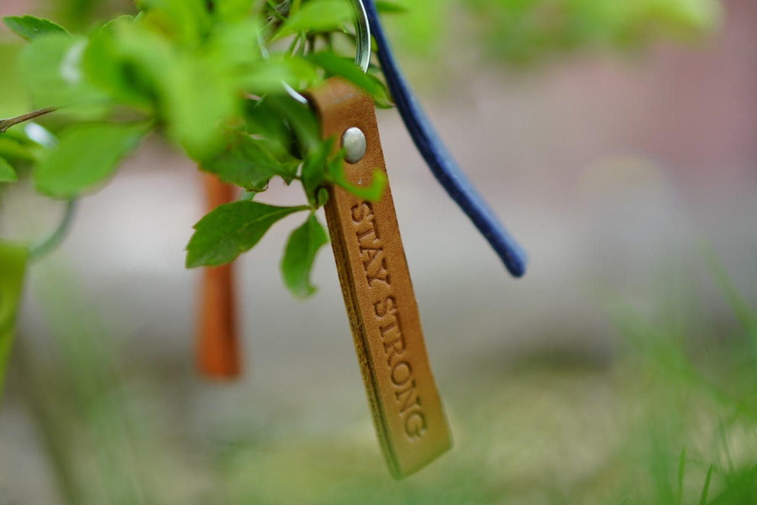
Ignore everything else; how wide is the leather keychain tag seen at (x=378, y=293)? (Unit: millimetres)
Approximately 17 millimetres.
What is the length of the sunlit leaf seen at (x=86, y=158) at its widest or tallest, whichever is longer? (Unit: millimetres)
24 millimetres, roughly.
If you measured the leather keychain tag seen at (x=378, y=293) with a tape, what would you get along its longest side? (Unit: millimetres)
My estimate is 103 millimetres.
